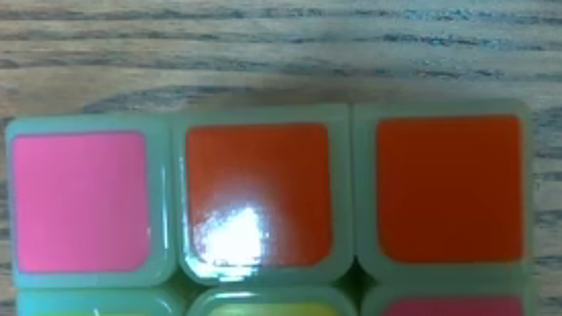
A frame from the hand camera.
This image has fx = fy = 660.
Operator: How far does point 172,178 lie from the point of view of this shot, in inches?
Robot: It's 2.7 inches away.
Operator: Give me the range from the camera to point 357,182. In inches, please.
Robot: Around 2.6 inches.
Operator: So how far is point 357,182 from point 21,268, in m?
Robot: Around 0.036 meters.
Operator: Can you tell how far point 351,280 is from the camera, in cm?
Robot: Roughly 6.8 centimeters from the viewpoint.
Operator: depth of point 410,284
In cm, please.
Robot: I'd say 6.6 centimeters.
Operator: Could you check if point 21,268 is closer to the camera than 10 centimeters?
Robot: yes
